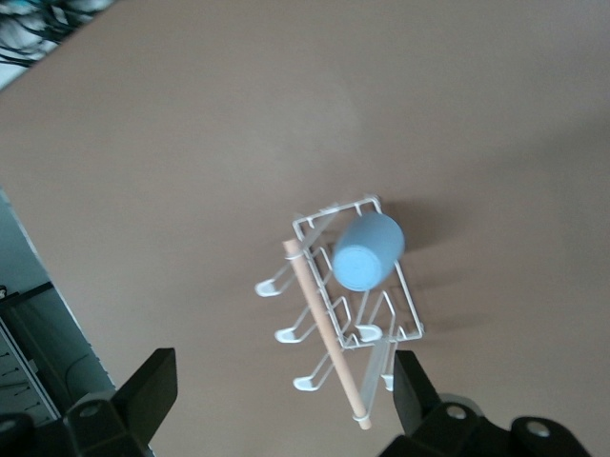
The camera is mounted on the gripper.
On which side, left or right, of the fingers is the light-blue cup?
Answer: right
My hand camera: how far up or down to the light-blue cup from my aim?
Answer: 0.025 m up
